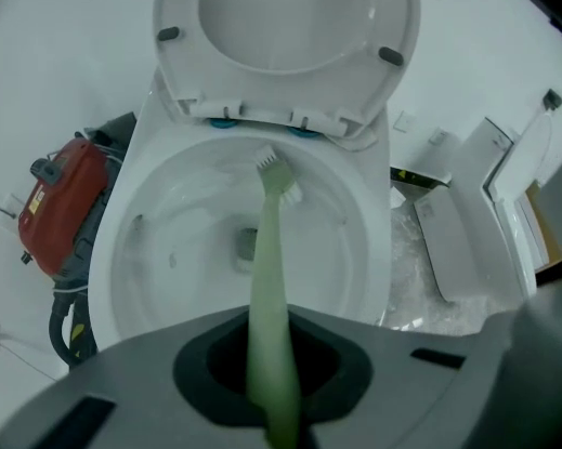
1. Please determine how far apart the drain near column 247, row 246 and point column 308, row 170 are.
Roughly 233 millimeters.
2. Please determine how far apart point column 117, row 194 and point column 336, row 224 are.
Roughly 328 millimeters.
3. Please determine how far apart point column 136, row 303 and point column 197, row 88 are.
Roughly 325 millimeters.
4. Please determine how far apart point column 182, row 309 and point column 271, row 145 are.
Roughly 290 millimeters.
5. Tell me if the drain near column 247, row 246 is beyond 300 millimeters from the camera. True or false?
True.
